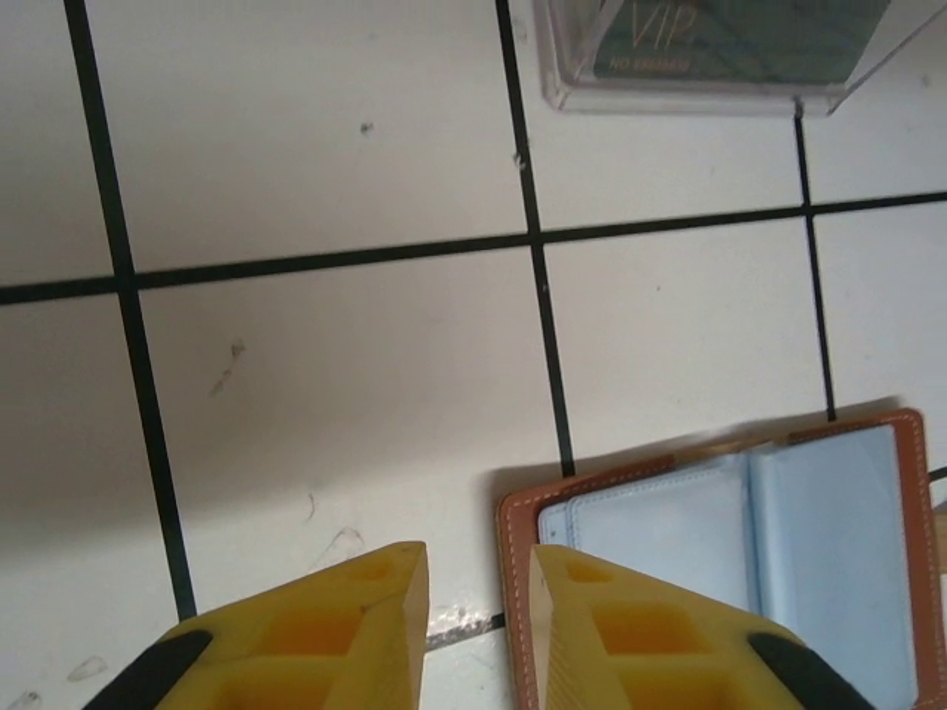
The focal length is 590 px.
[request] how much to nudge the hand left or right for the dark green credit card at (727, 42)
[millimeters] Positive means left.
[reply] -65
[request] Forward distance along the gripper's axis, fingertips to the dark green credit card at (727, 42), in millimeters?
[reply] 104
